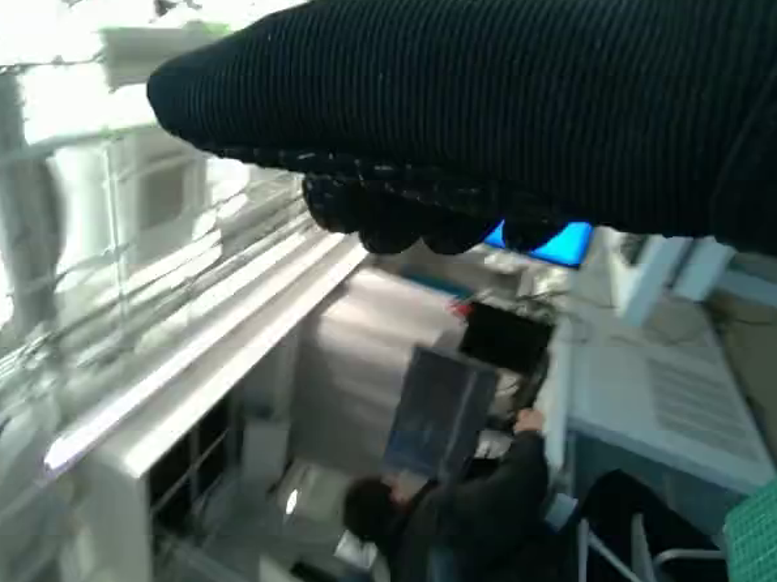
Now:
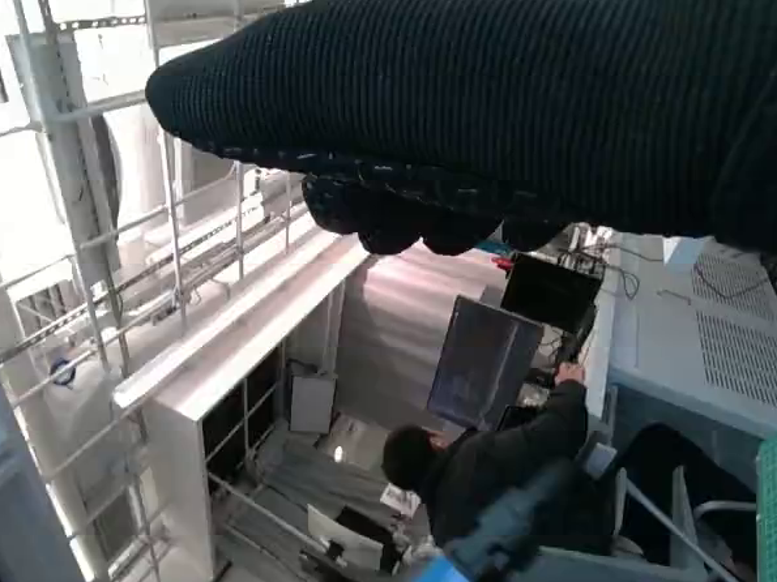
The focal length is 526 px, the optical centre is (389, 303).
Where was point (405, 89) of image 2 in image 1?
on the gripper
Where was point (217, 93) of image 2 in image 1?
on the gripper
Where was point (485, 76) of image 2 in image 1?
on the gripper
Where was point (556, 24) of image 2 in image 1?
on the gripper
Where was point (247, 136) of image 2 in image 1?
on the gripper
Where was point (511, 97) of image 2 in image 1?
on the gripper
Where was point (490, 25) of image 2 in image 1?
on the gripper
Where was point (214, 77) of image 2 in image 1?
on the gripper
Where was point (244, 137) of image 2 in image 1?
on the gripper
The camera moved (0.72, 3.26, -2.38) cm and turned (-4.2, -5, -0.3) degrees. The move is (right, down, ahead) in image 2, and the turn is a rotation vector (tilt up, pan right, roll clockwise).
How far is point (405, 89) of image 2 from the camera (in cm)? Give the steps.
Match in image 1: it moves with the camera, so can't triangulate
Depth by eye ≈ 6.2 cm
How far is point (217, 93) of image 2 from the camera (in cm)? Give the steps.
Match in image 1: it moves with the camera, so can't triangulate
Depth by eye ≈ 7.4 cm
